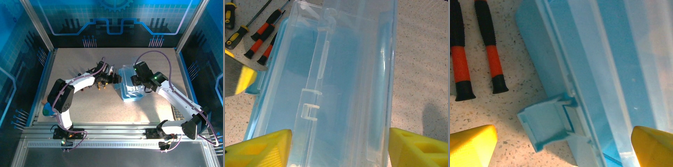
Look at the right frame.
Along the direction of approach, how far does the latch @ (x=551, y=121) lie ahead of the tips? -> 3.8 centimeters along the approach axis.
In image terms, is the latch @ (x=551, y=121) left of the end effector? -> yes
